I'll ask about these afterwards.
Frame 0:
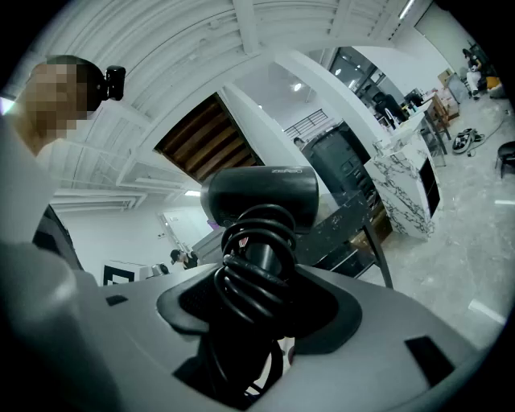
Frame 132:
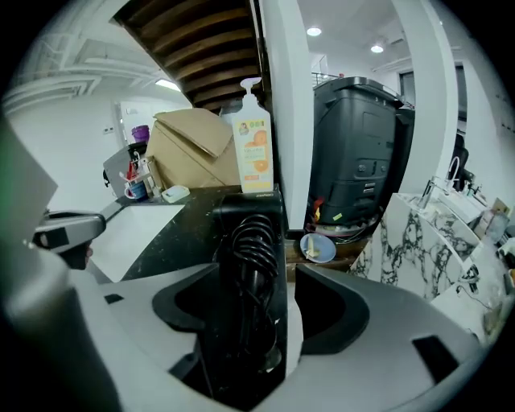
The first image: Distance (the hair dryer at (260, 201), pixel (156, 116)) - 71.8 in
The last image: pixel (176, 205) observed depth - 14.1 in
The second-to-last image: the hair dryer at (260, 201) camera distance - 4.4 in
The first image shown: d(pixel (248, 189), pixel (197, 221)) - 156.0 in
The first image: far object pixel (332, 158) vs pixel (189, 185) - pixel (189, 185)
